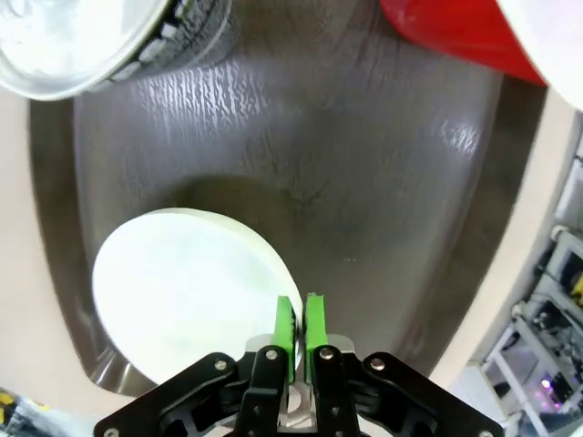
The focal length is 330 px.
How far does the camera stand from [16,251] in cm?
19.2

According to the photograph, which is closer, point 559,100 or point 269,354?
point 269,354

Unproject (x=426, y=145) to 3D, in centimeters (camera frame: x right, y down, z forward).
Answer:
(7.6, -4.6, 17.8)

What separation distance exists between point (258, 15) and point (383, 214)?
0.133 meters

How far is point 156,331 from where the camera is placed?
167mm

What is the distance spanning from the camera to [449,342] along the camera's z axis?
223 millimetres

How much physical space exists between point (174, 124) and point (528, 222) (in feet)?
0.841

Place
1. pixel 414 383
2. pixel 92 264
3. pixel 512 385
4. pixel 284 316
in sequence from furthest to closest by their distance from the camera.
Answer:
pixel 512 385 > pixel 92 264 > pixel 284 316 > pixel 414 383

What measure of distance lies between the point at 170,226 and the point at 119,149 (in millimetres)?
66

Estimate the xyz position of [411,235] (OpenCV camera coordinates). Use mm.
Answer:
(75, 6, 205)

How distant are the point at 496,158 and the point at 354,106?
9.7 cm

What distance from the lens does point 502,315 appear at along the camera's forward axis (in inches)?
64.05

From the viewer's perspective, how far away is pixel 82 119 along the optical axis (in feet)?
0.506

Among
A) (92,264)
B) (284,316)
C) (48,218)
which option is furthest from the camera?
(92,264)

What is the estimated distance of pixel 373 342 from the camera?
0.820 feet

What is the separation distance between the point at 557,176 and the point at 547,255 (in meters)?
1.718

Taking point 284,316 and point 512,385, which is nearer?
point 284,316

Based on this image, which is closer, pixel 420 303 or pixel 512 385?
pixel 420 303

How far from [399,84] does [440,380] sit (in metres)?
0.287

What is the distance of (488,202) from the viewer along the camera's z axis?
18.7cm

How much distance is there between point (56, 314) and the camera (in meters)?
0.222

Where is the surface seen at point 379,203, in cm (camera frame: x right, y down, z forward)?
(5.0, -1.3, 19.2)

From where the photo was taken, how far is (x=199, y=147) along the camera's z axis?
169 mm
